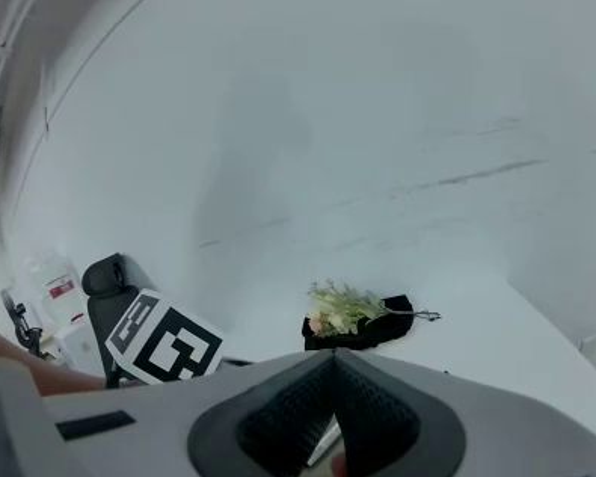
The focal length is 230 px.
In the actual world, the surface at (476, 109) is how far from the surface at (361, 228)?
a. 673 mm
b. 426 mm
b
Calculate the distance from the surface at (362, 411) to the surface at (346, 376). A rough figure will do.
16 mm.
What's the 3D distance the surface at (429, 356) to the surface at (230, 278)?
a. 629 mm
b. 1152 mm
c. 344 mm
a
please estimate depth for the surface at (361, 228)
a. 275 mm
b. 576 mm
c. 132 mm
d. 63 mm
b
